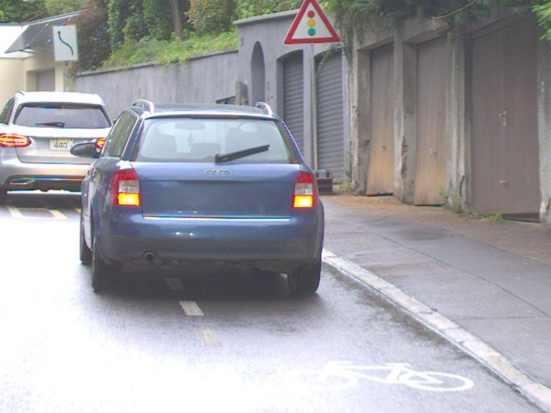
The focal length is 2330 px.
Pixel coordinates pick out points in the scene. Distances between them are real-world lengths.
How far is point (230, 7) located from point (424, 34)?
63.2 ft

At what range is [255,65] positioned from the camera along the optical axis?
141 ft

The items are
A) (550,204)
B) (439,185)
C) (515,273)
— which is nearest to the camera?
(515,273)

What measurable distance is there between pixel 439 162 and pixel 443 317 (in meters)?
13.8

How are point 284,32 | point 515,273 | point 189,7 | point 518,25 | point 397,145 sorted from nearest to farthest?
point 515,273 → point 518,25 → point 397,145 → point 284,32 → point 189,7

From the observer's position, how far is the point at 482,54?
26716mm

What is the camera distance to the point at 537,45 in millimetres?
24109

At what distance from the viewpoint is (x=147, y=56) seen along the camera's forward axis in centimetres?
5483

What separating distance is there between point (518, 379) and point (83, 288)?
5.84 meters

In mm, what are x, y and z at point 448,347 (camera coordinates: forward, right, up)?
(14326, 1065, -859)

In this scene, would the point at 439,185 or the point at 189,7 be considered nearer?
the point at 439,185

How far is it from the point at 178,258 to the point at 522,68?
8925mm

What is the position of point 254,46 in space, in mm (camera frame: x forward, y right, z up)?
(42469, -380, 2896)

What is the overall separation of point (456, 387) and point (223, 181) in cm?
456

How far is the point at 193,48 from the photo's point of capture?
49.4m

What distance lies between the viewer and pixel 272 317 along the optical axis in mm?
16147

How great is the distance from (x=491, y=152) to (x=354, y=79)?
8.98 meters

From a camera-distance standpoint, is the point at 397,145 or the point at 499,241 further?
the point at 397,145

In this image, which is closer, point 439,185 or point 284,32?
point 439,185

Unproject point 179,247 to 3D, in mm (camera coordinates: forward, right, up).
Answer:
(16594, -681, -292)

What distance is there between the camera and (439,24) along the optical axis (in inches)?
1138

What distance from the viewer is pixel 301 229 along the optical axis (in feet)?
54.9

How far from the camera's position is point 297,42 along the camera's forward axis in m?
38.8
